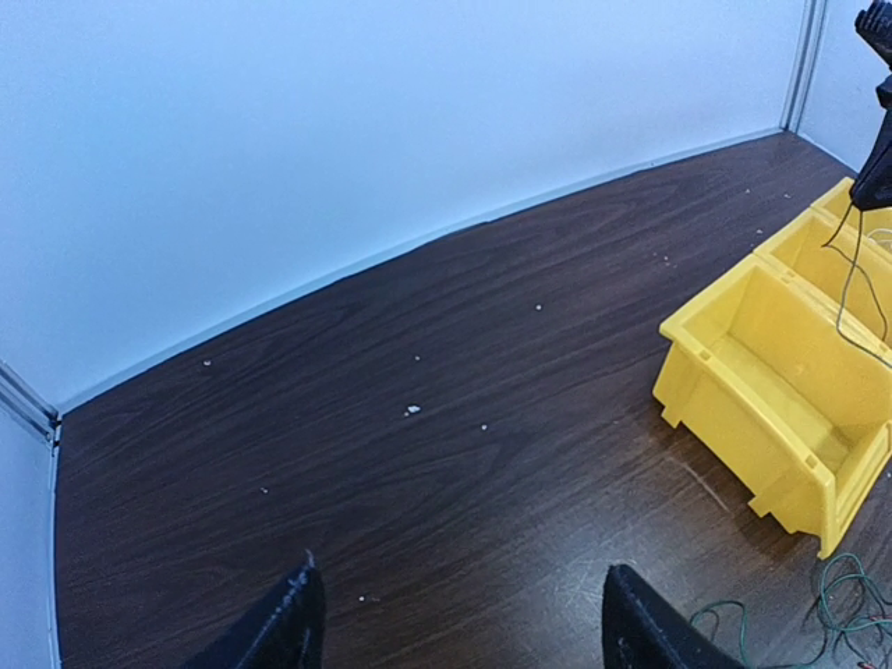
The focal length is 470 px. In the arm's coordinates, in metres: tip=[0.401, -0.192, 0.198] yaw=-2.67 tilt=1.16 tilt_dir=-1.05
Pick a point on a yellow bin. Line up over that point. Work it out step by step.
Yellow bin: at (763, 379)
Where the gripper would land: (502, 653)
Error right in the picture ≈ 0.216 m
Error up in the picture ≈ 0.170 m
Picture right, in the arm's axes = (cos(yaw), sin(yaw)) = (cos(-2.67), sin(-2.67)) = (-0.891, -0.454)
Picture up, in the arm's axes = (-sin(yaw), cos(yaw)) = (0.454, -0.891)
Move = error right × picture right + error up × picture up = 0.216 × (-0.891, -0.454) + 0.170 × (0.454, -0.891) = (-0.115, -0.250) m
Target = tip + move = (0.401, -0.192) + (-0.115, -0.250) = (0.286, -0.442) m
Distance to move = √((-0.115)² + (-0.250)²) = 0.275 m
Already lined up (within 0.02 m)? 0.275 ≥ 0.02, so no
